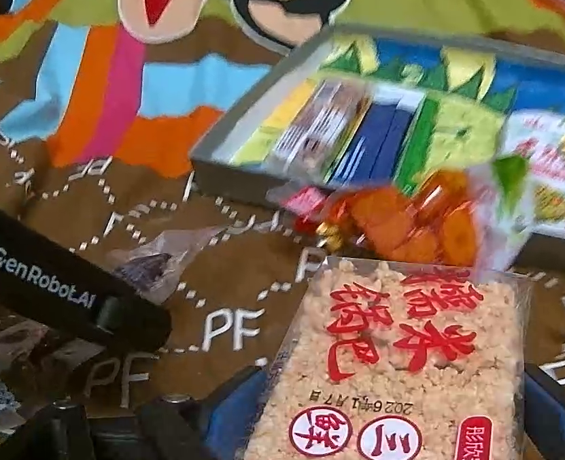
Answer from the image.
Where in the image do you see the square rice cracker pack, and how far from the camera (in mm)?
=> (386, 395), 116mm
